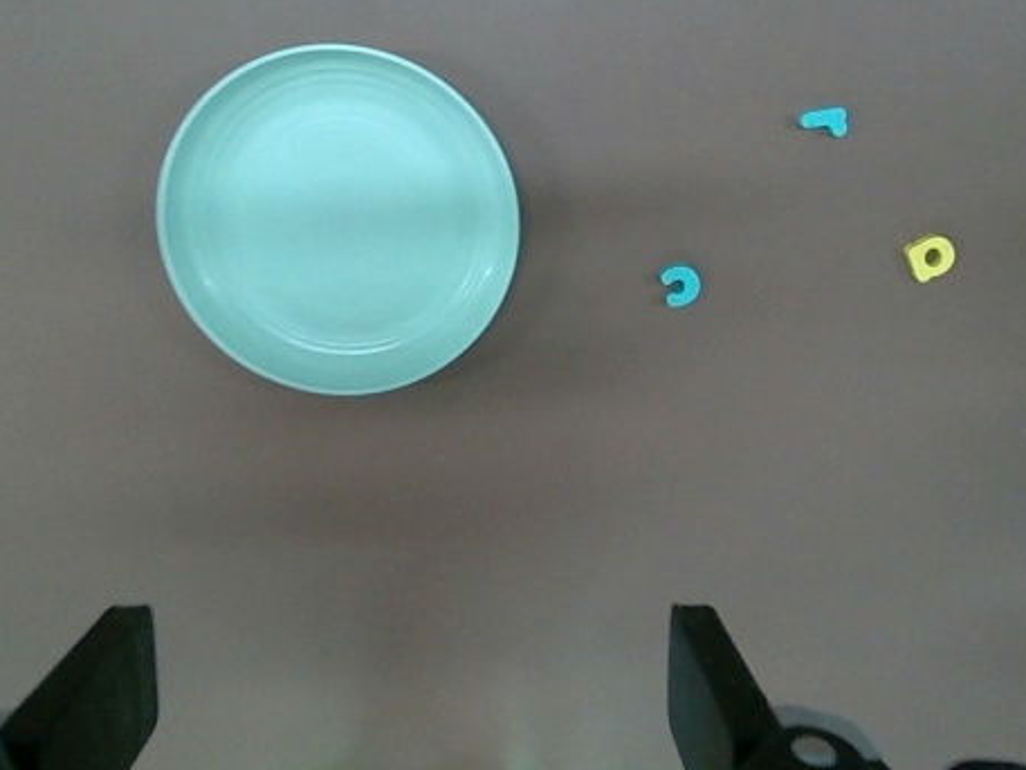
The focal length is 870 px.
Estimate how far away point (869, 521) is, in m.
0.569
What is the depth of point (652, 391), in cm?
53.8
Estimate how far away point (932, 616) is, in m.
0.592
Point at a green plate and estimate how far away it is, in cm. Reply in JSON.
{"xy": [340, 227], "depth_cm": 49.8}
